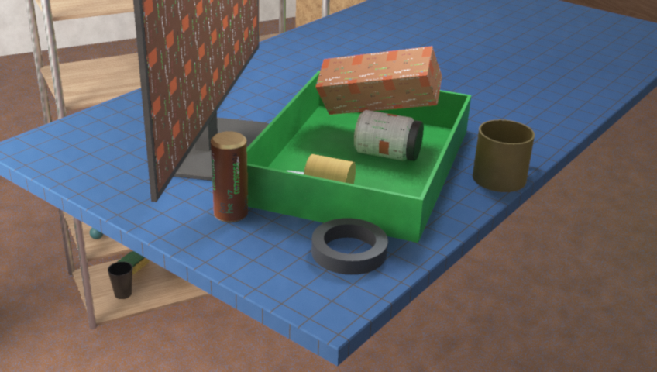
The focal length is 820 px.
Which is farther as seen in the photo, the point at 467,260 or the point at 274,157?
the point at 467,260

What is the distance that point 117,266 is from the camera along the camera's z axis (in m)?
2.512

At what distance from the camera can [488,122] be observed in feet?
4.544

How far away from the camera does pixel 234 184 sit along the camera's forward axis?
1.217 meters

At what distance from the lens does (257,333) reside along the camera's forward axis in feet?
7.898

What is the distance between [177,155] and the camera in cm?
122.3

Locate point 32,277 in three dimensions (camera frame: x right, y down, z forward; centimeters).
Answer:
(-94.3, 29.2, 260.2)

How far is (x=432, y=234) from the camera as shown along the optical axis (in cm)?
124.5

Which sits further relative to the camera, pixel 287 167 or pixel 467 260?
pixel 467 260

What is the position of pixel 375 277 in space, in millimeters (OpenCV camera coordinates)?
(66, 129, 1145)

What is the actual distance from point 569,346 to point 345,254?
4.845 feet

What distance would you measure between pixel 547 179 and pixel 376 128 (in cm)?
31.9

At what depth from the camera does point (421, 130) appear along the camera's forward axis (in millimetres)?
1426

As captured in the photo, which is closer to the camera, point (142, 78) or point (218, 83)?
point (142, 78)

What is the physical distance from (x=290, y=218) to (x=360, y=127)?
237mm

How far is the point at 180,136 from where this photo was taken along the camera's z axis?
1227 mm

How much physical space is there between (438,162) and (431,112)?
0.934 feet

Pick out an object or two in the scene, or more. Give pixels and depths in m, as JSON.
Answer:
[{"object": "can", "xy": [229, 176], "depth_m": 1.208}, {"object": "box", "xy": [380, 80], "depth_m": 1.386}, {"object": "mug", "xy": [503, 158], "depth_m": 1.330}]
